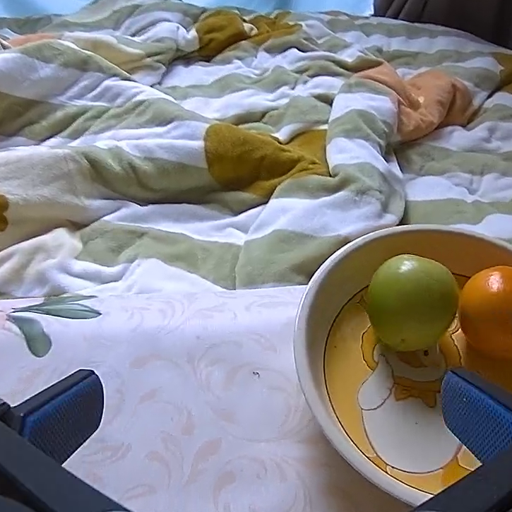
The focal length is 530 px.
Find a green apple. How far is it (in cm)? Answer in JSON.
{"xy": [414, 294], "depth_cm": 27.7}
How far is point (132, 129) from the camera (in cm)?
70.4
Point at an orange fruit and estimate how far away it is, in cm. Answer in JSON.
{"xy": [492, 297], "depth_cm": 27.8}
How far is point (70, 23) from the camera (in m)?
0.964
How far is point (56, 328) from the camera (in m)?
0.300
